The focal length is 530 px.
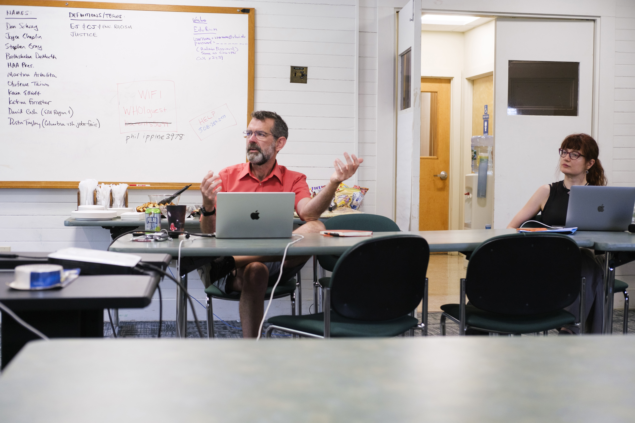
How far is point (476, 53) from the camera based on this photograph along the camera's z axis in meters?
6.18

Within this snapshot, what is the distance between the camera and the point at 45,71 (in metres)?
3.57

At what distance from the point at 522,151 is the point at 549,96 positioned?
1.67 ft

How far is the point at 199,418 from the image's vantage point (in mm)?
426

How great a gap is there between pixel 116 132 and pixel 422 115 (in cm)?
424

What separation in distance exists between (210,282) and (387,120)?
6.80ft

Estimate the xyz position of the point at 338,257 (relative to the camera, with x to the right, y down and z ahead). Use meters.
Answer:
(0.12, 0.26, 3.02)

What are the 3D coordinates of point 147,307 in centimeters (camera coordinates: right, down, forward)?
(-126, 71, 389)

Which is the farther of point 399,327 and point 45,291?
point 399,327

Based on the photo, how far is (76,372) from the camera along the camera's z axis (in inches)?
20.2

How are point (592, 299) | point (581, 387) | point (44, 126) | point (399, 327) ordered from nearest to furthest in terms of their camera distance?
point (581, 387), point (399, 327), point (592, 299), point (44, 126)

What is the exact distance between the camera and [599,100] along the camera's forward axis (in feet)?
14.1

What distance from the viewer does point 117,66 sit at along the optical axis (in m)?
3.65

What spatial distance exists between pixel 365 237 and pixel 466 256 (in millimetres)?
601

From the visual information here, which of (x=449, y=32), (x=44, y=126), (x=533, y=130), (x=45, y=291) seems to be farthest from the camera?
(x=449, y=32)

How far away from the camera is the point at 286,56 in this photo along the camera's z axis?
385 centimetres

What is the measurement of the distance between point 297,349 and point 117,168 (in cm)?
338

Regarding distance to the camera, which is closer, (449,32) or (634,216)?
(634,216)

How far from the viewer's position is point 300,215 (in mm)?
2881

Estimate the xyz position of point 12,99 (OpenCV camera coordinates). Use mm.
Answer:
(-2054, -757, 3551)

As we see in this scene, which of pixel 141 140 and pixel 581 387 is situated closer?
pixel 581 387

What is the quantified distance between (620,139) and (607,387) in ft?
14.7

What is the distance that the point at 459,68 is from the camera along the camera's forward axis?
6625 mm
